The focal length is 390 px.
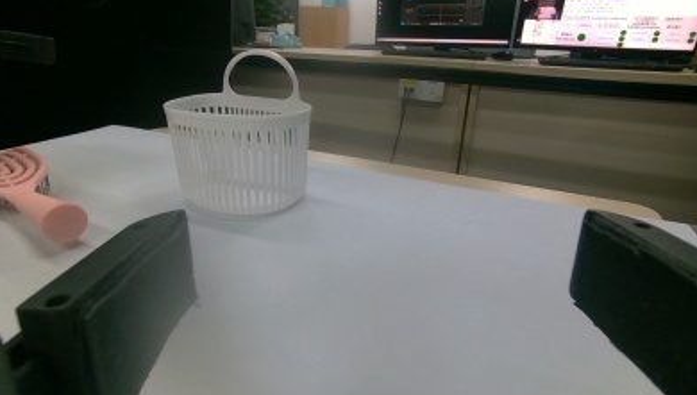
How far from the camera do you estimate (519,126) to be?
141.7 centimetres

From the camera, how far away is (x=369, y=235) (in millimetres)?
333

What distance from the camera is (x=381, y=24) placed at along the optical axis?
1.807 m

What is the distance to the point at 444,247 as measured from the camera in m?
0.315

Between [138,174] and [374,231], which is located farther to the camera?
[138,174]

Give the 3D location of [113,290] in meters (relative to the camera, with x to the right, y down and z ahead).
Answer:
(-0.035, 0.014, 0.057)

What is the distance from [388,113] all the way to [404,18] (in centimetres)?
52.2

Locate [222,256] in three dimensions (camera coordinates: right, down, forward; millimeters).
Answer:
(-96, 45, 297)

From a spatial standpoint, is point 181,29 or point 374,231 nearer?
point 374,231

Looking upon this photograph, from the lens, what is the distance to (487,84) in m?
1.393

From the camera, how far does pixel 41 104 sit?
90.9cm

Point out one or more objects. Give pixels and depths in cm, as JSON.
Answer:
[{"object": "basket", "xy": [240, 151], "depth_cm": 32.7}]

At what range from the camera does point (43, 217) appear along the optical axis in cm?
28.1

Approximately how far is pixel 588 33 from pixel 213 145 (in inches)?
64.87

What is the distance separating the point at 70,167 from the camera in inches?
18.47

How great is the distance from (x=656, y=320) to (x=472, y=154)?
1523mm

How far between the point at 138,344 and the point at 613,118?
1562 mm
